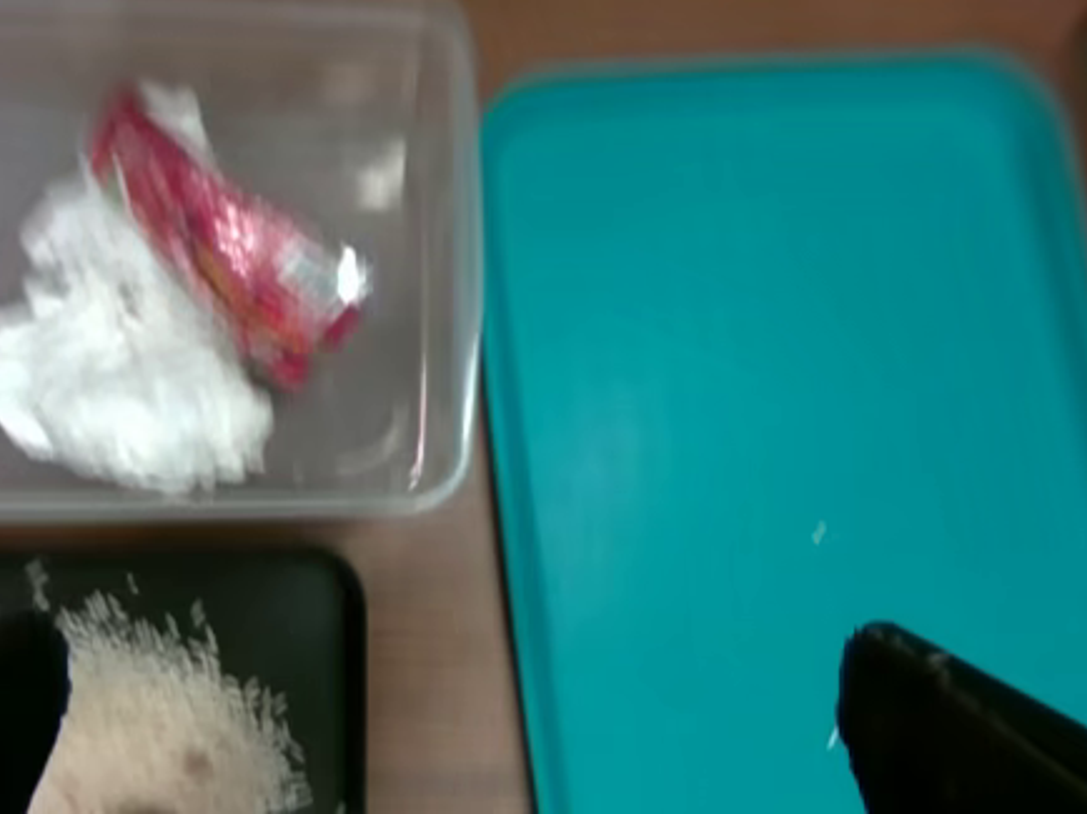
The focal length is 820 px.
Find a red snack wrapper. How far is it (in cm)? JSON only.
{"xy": [289, 286], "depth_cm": 34.9}
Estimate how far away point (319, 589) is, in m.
0.352
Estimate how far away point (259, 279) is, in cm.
34.6
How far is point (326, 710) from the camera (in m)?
0.342
